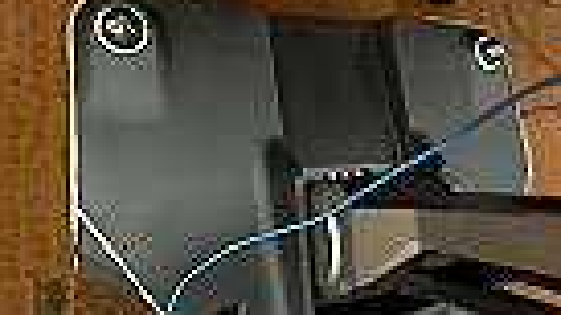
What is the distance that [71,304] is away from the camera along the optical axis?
0.635 m

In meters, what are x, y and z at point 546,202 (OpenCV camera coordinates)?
(0.158, 0.027, 0.212)

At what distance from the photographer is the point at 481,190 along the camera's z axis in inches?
21.29

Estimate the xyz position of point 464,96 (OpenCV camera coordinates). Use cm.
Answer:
(28.0, -9.3, 55.2)

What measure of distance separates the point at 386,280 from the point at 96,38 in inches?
15.44

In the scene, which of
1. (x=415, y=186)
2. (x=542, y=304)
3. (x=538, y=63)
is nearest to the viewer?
(x=542, y=304)

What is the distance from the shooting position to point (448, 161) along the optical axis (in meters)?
0.522

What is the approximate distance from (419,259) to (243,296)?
0.658ft

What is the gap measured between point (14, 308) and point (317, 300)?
1.705 feet

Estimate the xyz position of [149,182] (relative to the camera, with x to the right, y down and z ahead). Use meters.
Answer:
(-0.144, 0.027, 0.417)

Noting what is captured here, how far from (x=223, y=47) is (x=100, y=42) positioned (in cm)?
13.5

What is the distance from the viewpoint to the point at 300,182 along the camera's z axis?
41.1 centimetres

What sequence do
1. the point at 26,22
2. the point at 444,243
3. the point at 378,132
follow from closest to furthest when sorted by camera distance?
1. the point at 444,243
2. the point at 378,132
3. the point at 26,22

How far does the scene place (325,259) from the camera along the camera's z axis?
1.243 feet

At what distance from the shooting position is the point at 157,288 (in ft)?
1.285

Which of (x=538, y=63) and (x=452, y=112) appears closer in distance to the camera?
(x=452, y=112)

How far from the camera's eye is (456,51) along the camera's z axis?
1.843 feet

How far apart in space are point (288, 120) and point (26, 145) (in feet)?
1.493

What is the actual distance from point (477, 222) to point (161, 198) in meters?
0.314

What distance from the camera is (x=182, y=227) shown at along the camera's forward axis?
41.1 cm

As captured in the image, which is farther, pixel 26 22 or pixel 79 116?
pixel 26 22

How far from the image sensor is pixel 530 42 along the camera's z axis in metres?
1.043

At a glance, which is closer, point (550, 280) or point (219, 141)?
point (550, 280)
